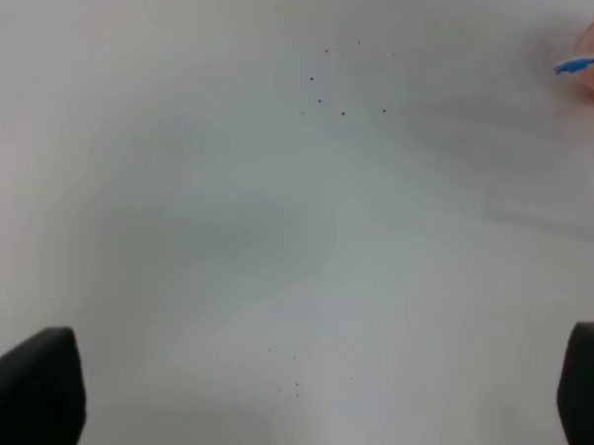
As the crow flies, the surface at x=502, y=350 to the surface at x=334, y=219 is 5.5 in.
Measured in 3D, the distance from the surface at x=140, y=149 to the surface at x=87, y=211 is 2.5 in.
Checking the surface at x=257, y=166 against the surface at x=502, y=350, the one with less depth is the surface at x=502, y=350.
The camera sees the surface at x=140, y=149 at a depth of 17.9 in.
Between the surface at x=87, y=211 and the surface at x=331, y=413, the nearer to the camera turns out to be the surface at x=331, y=413.
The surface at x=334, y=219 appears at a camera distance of 16.6 in.
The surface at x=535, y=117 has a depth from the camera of 18.6 in.
